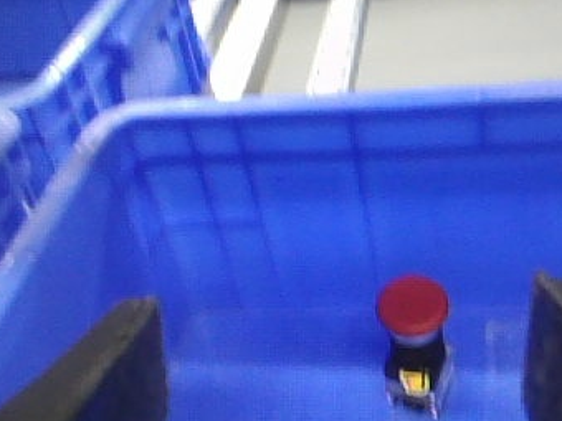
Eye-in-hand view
For grasp planning: is the width of the red button less than 2 in?
Answer: Yes.
For horizontal centring in the photo, must the red button travel left or right?
Answer: Left.
